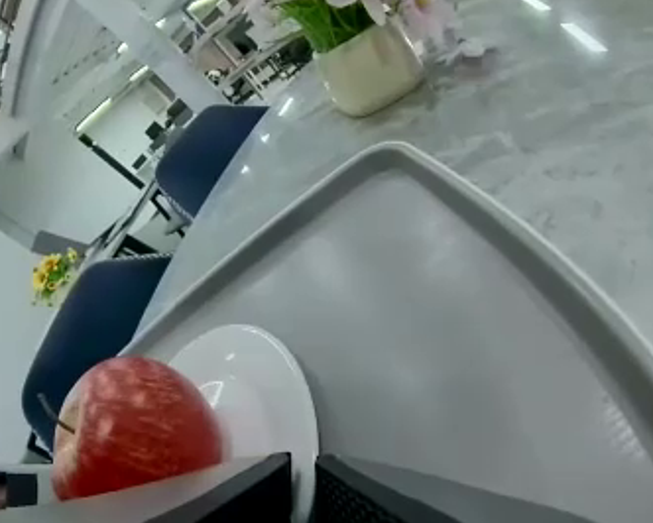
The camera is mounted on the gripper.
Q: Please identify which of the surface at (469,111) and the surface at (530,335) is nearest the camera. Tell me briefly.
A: Going with the surface at (530,335).
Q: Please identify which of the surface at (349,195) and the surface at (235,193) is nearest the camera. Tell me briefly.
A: Going with the surface at (349,195).
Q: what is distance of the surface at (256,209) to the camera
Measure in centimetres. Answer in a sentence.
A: It's 32.0 cm away.
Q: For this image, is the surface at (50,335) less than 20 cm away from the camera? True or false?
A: false
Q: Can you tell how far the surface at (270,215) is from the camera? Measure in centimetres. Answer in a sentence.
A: The surface at (270,215) sits about 29.4 cm away.
